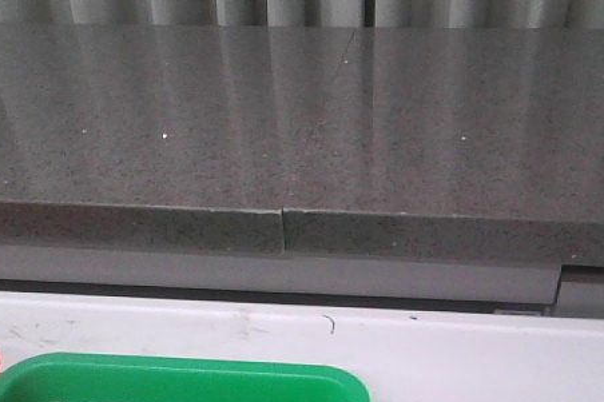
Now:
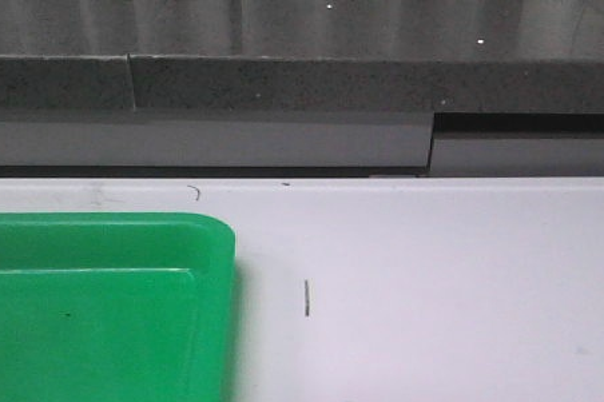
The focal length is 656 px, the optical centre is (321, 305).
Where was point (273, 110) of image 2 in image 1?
[407, 256]
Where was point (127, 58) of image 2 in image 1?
[281, 212]
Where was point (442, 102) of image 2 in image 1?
[573, 256]
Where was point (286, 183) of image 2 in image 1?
[414, 317]
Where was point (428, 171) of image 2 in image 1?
[553, 309]
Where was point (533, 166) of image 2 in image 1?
out of view
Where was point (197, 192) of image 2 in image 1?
[332, 324]
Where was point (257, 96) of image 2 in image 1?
[393, 245]
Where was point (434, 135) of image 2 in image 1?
[561, 279]
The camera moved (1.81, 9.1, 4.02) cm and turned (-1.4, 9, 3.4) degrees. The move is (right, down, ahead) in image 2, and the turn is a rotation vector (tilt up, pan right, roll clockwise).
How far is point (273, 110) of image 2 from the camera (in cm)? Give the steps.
In image 1: (407, 256)
Lens distortion: small
Without the rotation = (407, 256) rotated by (1.4, -9, -3.4) degrees = (300, 238)
Disparity in y = 238 − 110 = 128 px
Pixels from centre = 238 − 305 = -67 px
Depth = (focal length × move down − pixels from centre × move ahead) / disparity = (656 × 9.1 − (-67) × 4.02) / 128 = (5969.6 − (-269.34)) / 128 = 6238.94 / 128 = 48.7 cm
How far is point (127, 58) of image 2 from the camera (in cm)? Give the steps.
In image 1: (281, 212)
Lens distortion: small
Without the rotation = (281, 212) rotated by (1.4, -9, -3.4) degrees = (169, 199)
Disparity in y = 199 − 58 = 141 px
Pixels from centre = 199 − 305 = -106 px
Depth = (focal length × move down − pixels from centre × move ahead) / disparity = (656 × 9.1 − (-106) × 4.02) / 141 = (5969.6 − (-426.12)) / 141 = 6395.72 / 141 = 45.4 cm
